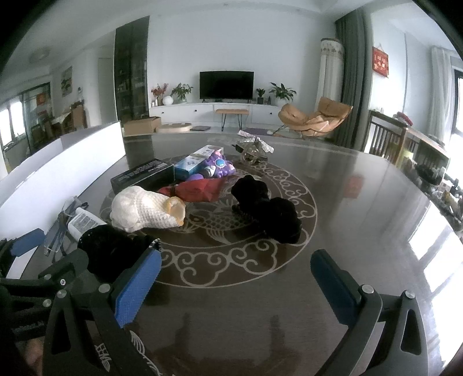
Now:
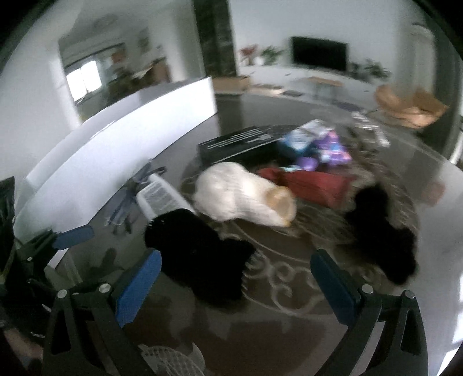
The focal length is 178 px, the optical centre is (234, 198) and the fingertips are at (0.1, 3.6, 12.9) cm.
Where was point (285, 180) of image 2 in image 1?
[176, 192]
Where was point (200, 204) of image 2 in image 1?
[115, 220]
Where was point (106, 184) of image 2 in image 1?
[42, 221]
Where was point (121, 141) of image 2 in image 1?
[50, 181]
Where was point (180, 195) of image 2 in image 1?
[100, 220]
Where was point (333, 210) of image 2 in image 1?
[222, 208]
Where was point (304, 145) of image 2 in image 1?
[194, 166]
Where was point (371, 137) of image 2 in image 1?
[256, 147]
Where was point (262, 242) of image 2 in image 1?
[165, 241]
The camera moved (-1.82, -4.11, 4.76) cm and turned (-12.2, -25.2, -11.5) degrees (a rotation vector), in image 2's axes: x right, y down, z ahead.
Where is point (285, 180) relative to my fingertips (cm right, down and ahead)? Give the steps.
In image 1: (176, 192)
Lens distortion: small
Without the rotation = (176, 192) rotated by (12.2, 25.2, 11.5) degrees = (262, 150)
Shift in y = 150 - 180 = -30 px
Pixels from centre = 150 - 198 = -48 px
Depth = (focal length * move down - pixels from centre * move ahead) / shift = (178 * (-4.11) - (-48) * 4.76) / (-30) = (-731.58 - (-228.48)) / (-30) = -503.1 / (-30) = 16.8 cm
Right of the camera: about 5.0 cm
Down from the camera: about -1.7 cm
Offset = (right, down, depth) - fingertips = (5.0, -1.7, 16.8) - (0.1, 3.6, 12.9) = (4.9, -5.3, 3.9) cm
If I closed now, would that point be between the fingertips? no
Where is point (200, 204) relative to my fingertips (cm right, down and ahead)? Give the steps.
In image 1: (115, 220)
Lens distortion: large, but it mostly cancels out here
Without the rotation = (115, 220) rotated by (12.2, 25.2, 11.5) degrees = (208, 168)
Shift in y = 168 - 204 = -36 px
Pixels from centre = 168 - 198 = -30 px
Depth = (focal length * move down - pixels from centre * move ahead) / shift = (178 * (-4.11) - (-30) * 4.76) / (-36) = (-731.58 - (-142.8)) / (-36) = -588.78 / (-36) = 16.4 cm
Right of the camera = (x - centre x) * depth / focal length = (200 - 234) * 16.4 / 178 = -3.1 cm
Down from the camera = (y - centre y) * depth / focal length = (204 - 198) * 16.4 / 178 = 0.6 cm
Offset = (right, down, depth) - fingertips = (-3.1, 0.6, 16.4) - (0.1, 3.6, 12.9) = (-3.2, -3.0, 3.5) cm
If I closed now, would that point be between the fingertips? no
